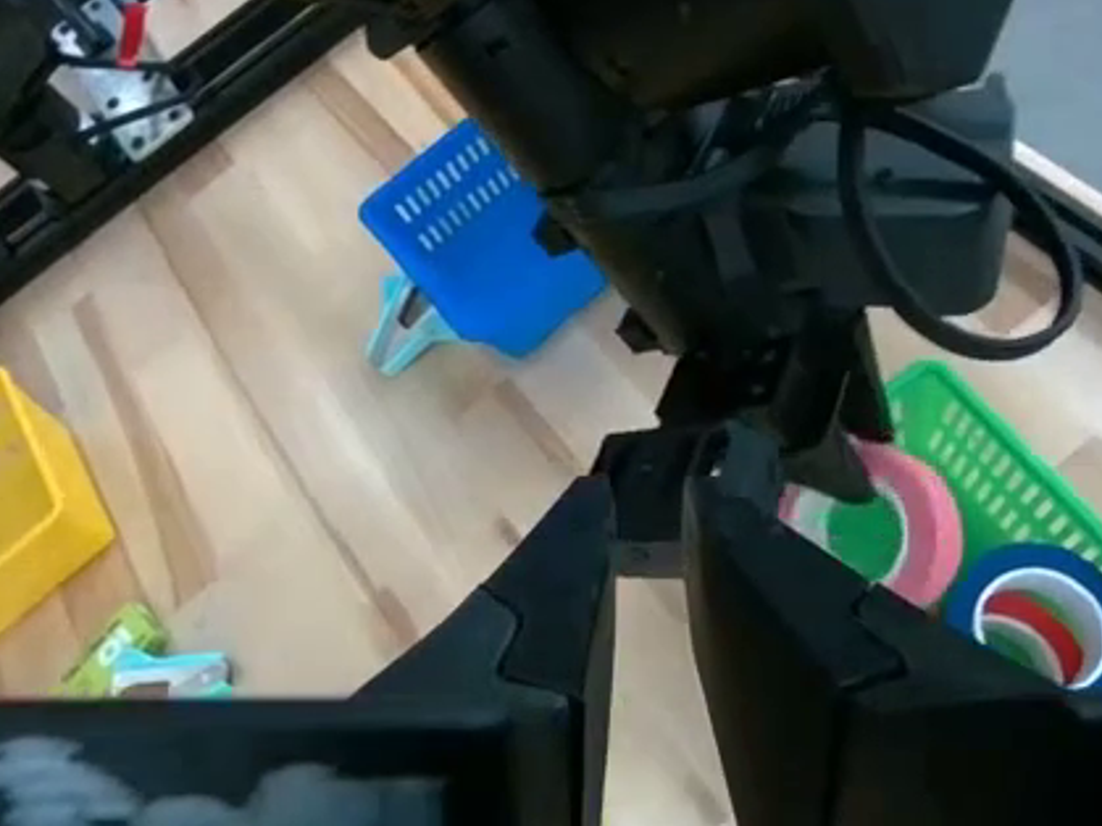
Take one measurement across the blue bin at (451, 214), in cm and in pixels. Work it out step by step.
Real size: about 11.7 cm
Edges: (383, 188), (521, 357)
Apparent size = sqrt((521 - 383)^2 + (357 - 188)^2) = 218 px
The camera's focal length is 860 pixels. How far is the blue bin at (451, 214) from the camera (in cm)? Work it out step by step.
Distance = focal length * real size / apparent size = 860 * 11.7 / 218 = 46.2 cm
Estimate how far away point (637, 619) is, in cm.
38.0
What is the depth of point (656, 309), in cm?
22.6
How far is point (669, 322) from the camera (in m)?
0.23
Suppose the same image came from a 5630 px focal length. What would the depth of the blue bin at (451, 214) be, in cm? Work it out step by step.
Distance = focal length * real size / apparent size = 5630 * 11.7 / 218 = 302.2 cm
